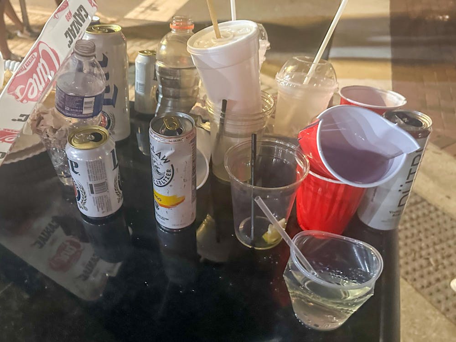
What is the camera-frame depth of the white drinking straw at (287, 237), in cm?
53.1
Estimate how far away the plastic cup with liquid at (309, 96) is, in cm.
77.1
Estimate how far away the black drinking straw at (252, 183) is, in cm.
60.5
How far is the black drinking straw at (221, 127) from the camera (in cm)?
67.2
